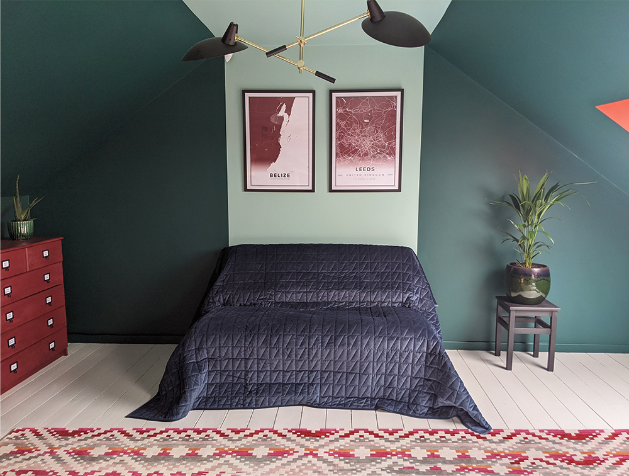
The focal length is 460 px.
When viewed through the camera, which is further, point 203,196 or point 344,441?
point 203,196

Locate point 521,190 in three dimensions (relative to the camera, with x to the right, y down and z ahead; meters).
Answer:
(1.49, -0.34, 3.29)

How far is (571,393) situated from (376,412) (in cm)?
129

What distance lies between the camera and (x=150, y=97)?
3.55m

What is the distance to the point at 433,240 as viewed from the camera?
3.65m

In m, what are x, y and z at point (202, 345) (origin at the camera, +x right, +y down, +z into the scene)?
(-0.66, 0.63, 2.69)

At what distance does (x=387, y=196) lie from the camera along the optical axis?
11.9ft

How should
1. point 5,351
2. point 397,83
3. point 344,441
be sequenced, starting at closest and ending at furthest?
point 344,441, point 5,351, point 397,83

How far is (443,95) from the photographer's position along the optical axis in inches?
139

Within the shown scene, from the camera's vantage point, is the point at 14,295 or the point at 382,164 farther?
the point at 382,164

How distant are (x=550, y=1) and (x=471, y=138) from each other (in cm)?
152

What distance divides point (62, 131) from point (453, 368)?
2972 millimetres

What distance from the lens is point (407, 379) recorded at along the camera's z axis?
2670 millimetres

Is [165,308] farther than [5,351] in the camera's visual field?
Yes

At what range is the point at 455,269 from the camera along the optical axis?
3.66m

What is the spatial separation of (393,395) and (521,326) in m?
1.50

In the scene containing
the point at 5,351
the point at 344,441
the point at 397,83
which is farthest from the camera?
the point at 397,83

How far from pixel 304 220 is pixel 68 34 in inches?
79.4

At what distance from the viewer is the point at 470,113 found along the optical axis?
353cm

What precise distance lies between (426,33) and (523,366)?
263 centimetres

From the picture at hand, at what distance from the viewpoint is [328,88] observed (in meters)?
3.57

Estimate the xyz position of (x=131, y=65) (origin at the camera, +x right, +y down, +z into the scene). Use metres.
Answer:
(-1.18, -1.11, 2.95)

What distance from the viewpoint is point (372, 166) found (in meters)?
3.60
